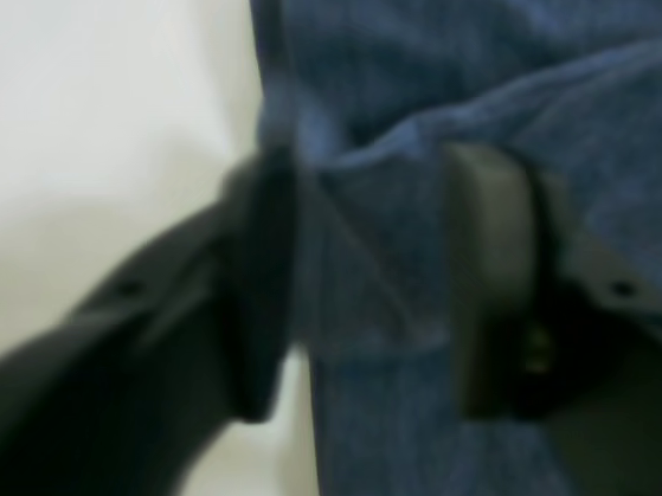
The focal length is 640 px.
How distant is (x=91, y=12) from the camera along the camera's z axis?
8.60 inches

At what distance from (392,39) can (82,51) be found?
0.112 metres

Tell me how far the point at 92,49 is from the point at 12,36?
37 mm

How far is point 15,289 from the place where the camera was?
0.236m

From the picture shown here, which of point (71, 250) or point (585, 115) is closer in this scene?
point (585, 115)

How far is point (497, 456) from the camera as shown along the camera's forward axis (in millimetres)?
167

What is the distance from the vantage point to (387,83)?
0.164 m

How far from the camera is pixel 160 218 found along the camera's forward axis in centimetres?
20.9

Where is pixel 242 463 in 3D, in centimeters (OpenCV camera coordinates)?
(-2.6, 6.5, 20.0)

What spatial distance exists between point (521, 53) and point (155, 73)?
115mm

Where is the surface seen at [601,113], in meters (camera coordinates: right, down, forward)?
(0.061, -0.031, 0.140)

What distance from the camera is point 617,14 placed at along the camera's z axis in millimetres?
154

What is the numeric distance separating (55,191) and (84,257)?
2.6 cm

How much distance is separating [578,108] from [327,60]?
0.066 m

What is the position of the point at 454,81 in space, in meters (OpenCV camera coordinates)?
(0.032, -0.043, 0.163)

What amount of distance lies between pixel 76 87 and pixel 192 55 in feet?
0.153

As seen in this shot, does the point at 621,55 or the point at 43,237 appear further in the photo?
the point at 43,237

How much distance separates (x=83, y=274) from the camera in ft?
0.732

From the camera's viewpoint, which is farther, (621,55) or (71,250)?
(71,250)

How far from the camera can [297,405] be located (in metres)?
0.192

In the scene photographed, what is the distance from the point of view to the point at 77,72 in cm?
22.2
